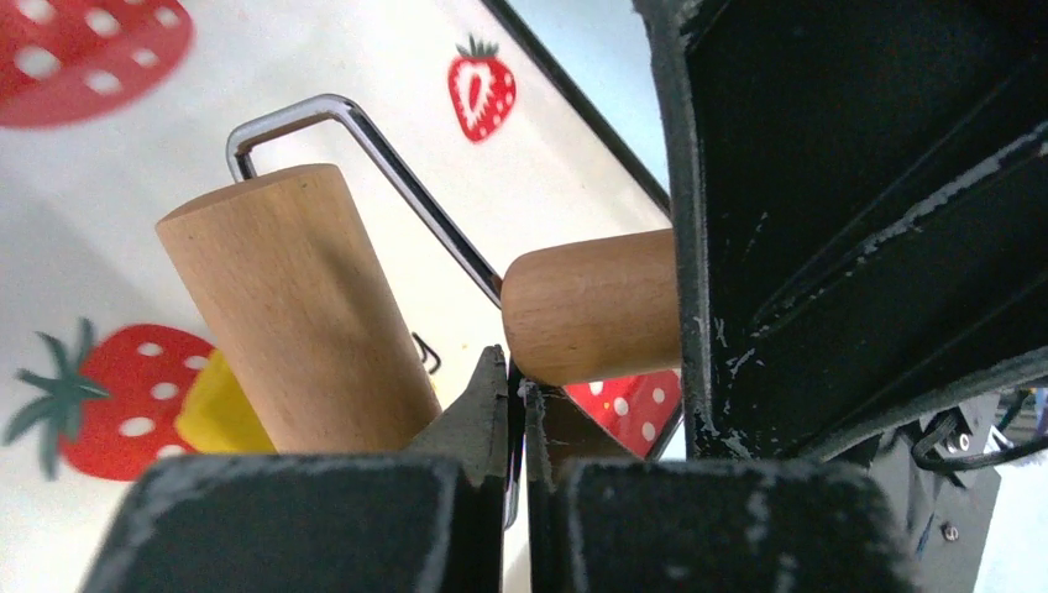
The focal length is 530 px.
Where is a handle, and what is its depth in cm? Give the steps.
Position in the image: (591, 321)
Endpoints: (582, 243), (602, 378)
Size in the image = sqrt((602 - 582)**2 + (378 - 243)**2) = 136 px
Actual size ~ 2.7 cm
Distance from the camera = focal length * actual size / size in the image = 530 * 2.7 / 136 = 10.5 cm
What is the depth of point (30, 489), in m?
0.144
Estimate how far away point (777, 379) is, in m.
0.078
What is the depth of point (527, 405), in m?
0.105
